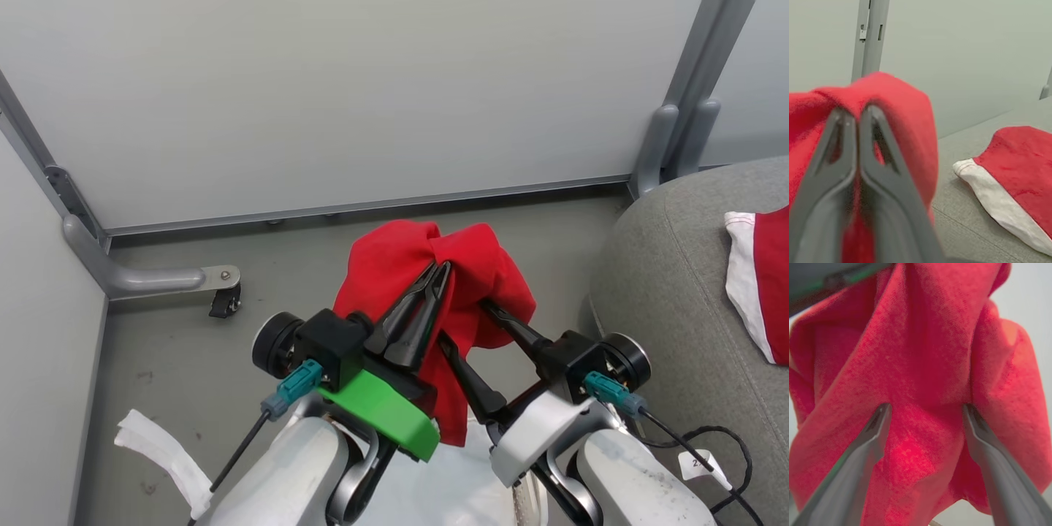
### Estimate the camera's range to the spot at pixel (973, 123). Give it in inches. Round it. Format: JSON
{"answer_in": 50}

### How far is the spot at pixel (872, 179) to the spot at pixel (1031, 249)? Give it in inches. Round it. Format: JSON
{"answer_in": 17}

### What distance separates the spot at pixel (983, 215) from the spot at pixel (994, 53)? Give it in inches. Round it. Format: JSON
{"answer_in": 31}

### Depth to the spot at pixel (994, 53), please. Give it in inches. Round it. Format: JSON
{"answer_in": 47}

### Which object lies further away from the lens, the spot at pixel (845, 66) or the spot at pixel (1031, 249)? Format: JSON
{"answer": "spot at pixel (845, 66)"}

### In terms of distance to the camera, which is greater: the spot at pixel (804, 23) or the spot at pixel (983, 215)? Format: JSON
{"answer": "spot at pixel (804, 23)"}

